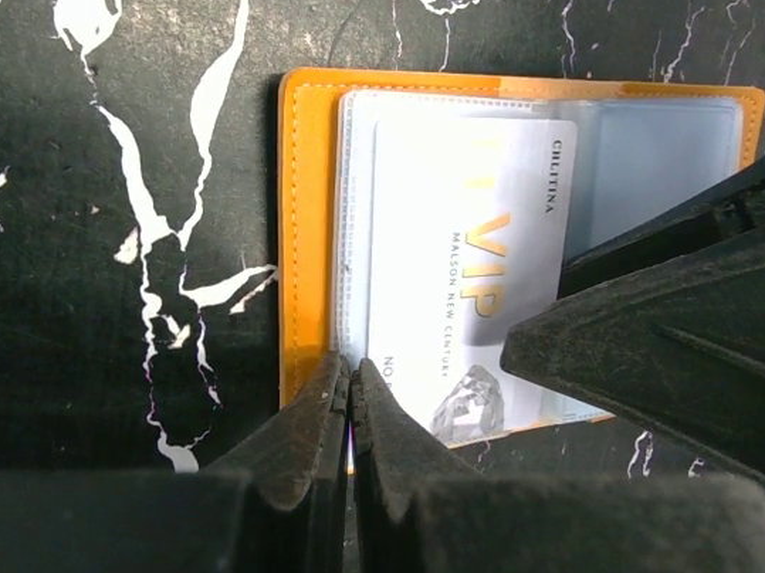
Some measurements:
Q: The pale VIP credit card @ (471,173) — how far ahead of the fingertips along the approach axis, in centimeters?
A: 3.4 cm
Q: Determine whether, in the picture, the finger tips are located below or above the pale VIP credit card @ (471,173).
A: below
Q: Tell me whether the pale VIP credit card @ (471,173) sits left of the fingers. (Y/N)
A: N
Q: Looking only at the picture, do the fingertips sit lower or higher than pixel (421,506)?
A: higher
